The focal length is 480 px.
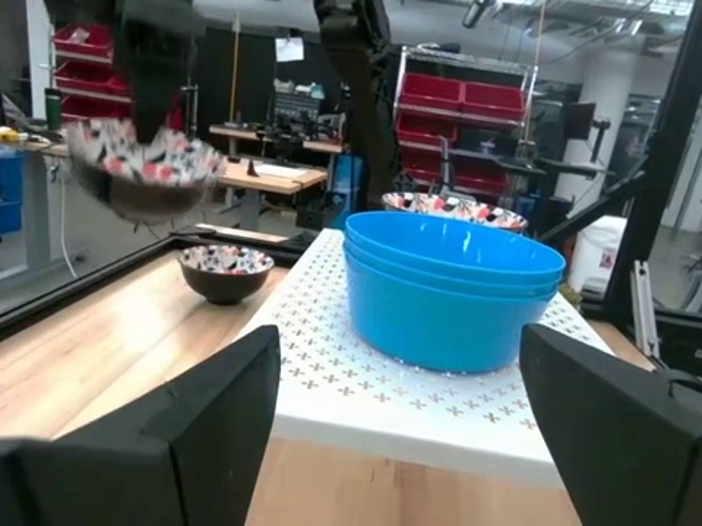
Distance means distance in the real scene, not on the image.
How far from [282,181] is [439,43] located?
123.21 inches

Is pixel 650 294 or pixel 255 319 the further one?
pixel 650 294

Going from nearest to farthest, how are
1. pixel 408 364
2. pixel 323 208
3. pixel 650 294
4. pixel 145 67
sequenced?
pixel 408 364 < pixel 145 67 < pixel 650 294 < pixel 323 208

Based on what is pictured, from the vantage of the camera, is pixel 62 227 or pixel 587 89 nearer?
pixel 62 227

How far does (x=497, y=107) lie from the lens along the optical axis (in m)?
4.278

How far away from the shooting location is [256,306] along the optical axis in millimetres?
616

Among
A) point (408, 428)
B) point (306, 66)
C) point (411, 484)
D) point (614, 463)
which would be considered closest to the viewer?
point (614, 463)

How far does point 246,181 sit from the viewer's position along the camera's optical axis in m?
2.098

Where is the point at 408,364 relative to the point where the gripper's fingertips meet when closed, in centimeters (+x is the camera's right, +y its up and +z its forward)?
(1.7, -3.1, 13.0)

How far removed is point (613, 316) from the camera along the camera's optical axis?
2.478 feet

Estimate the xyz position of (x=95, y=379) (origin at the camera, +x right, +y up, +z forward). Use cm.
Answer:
(-22.5, -10.3, 42.0)

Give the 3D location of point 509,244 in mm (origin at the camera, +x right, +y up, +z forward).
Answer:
(100, 11, 294)

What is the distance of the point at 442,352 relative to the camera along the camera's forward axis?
0.748ft

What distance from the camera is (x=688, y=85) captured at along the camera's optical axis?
2.280 ft

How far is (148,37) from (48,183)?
3.036 meters

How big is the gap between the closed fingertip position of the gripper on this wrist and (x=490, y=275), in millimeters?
108

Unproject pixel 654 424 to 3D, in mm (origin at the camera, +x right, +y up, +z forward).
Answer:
(42, -23, 64)

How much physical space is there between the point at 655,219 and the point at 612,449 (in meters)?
0.795

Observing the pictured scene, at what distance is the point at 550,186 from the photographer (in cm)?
440.5

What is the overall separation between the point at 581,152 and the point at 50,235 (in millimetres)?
4520

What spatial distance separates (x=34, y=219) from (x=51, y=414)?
9.823 ft

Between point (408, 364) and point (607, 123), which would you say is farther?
point (607, 123)

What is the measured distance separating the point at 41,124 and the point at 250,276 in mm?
2530

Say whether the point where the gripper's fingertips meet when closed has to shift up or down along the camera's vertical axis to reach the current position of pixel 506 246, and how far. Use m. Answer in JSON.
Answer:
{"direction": "up", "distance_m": 0.031}

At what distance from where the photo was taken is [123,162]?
38.6 cm

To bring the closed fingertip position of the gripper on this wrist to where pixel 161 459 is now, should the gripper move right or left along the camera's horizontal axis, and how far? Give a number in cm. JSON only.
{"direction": "left", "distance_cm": 3.5}

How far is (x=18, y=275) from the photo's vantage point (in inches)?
106.99
